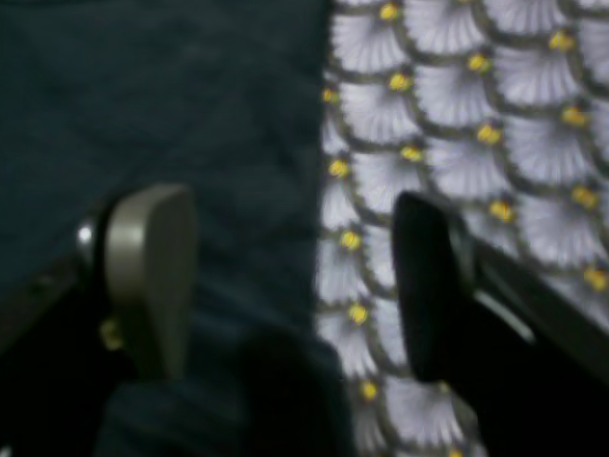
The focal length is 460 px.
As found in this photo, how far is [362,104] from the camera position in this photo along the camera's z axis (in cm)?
17.4

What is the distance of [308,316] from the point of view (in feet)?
0.555

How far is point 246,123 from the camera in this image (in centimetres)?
17.8

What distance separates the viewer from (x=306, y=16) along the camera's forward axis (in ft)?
0.587

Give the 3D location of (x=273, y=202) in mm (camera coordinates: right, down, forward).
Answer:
(-12, -9, 172)

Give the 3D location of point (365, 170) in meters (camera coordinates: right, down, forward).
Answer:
(0.022, -0.021, 0.172)

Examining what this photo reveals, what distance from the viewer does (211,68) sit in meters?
0.182

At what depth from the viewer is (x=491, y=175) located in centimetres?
16.4

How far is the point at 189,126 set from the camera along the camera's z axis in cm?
18.1

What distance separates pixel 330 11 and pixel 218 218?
0.089 metres

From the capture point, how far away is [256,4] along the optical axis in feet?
0.595

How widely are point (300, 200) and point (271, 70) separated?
0.052 m

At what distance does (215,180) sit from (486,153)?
0.326 feet

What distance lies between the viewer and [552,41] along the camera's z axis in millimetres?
164

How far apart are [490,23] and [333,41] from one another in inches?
2.20

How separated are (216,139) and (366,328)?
92 mm

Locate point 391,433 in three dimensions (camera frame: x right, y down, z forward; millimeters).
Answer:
(31, 74, 162)

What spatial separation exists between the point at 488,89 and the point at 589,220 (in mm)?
57
